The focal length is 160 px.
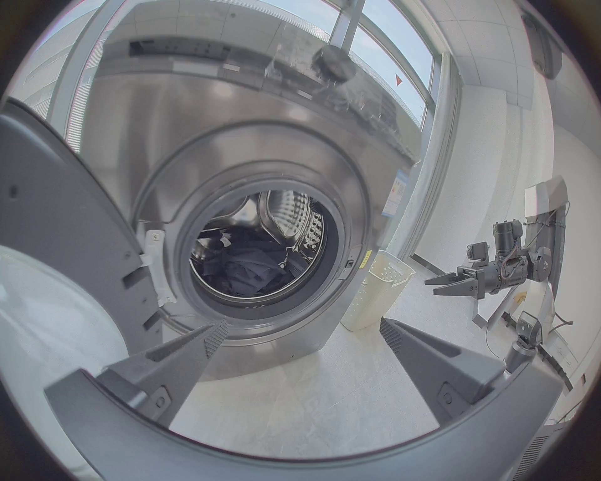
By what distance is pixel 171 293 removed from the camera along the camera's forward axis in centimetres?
20.9

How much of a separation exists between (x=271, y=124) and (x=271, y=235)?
0.445 meters

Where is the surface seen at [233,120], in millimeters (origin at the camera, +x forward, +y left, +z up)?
(146, 73, 132)

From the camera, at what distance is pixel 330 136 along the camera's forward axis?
20.5cm

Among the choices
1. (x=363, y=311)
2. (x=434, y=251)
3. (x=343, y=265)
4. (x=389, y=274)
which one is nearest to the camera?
(x=343, y=265)

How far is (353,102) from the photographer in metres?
0.182

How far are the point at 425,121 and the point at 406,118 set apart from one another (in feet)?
6.673

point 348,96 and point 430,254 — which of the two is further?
point 430,254

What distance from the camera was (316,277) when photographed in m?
0.402

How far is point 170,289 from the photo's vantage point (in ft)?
0.674

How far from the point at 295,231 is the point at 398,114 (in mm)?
503

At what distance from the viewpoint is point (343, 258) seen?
0.362m

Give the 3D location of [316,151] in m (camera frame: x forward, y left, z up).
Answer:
(0.212, -0.023, 0.125)

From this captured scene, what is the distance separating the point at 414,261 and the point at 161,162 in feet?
9.007

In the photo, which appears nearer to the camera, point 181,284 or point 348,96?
point 348,96

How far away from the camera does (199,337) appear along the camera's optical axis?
68 millimetres

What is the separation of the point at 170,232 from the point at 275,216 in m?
0.400

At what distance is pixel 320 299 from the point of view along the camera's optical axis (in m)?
0.403

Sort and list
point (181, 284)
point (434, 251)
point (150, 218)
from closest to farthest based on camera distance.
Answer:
point (150, 218), point (181, 284), point (434, 251)

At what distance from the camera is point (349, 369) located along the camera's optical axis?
21.50 inches

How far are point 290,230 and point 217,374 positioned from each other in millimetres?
558

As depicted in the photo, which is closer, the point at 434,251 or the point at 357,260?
the point at 357,260

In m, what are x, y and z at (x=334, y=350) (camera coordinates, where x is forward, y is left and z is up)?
(0.625, -0.151, -0.494)
